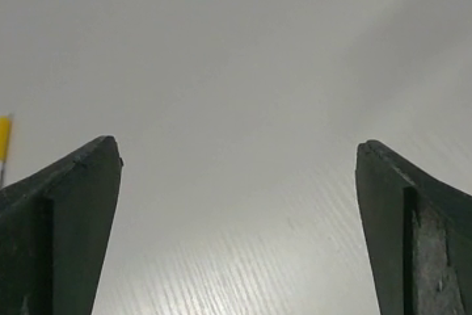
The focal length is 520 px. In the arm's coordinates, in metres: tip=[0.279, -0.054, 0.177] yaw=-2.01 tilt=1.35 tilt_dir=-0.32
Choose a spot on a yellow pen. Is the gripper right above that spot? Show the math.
Yellow pen: pixel (3, 135)
Where the gripper would land: (399, 230)
Offset right in the picture ≈ -0.352 m
Offset up in the picture ≈ 0.110 m
Picture right, in the arm's axes = (cos(yaw), sin(yaw)) = (cos(-2.01), sin(-2.01)) = (-0.425, -0.905)
Picture up, in the arm's axes = (-sin(yaw), cos(yaw)) = (0.905, -0.425)
Move = offset right × picture right + offset up × picture up = -0.352 × (-0.425, -0.905) + 0.110 × (0.905, -0.425) = (0.249, 0.272) m
Target = tip + move = (0.279, -0.054) + (0.249, 0.272) = (0.528, 0.218) m
Distance to move = √(0.249² + 0.272²) = 0.369 m
Lined up (within 0.02 m)? 0.369 ≥ 0.02, so no
